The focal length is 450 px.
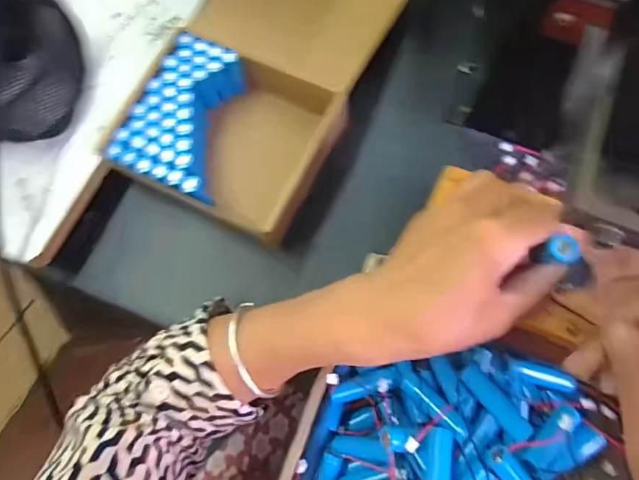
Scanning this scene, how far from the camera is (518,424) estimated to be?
0.279m

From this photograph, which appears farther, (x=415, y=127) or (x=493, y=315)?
(x=415, y=127)

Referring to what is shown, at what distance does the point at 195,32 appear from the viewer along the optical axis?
1.250ft

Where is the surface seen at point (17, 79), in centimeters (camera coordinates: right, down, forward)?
(-25.0, -13.4, 36.3)

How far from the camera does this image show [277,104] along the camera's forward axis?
1.355 feet

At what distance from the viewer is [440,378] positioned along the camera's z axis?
30.3 cm

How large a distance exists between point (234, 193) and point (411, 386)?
0.212 metres

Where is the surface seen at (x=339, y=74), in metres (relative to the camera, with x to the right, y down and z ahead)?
(0.018, -0.142, 0.368)

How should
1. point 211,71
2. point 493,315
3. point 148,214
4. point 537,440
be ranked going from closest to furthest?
point 493,315 → point 537,440 → point 211,71 → point 148,214

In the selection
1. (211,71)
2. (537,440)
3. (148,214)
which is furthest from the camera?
(148,214)

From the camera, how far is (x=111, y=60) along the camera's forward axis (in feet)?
1.276

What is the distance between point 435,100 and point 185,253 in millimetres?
281

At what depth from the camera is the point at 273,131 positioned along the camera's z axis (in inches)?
16.19

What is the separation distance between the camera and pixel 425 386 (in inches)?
12.02

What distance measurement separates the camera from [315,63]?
1.220ft

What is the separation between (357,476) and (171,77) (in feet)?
1.099

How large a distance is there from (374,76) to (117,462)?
35.5 cm

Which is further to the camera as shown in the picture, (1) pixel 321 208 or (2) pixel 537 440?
(1) pixel 321 208

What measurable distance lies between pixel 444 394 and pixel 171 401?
6.70 inches

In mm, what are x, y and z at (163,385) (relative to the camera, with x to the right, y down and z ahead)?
(-95, 87, 286)

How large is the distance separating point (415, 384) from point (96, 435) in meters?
0.192

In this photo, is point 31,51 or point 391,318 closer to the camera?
point 391,318

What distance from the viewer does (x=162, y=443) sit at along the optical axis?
28.2 cm
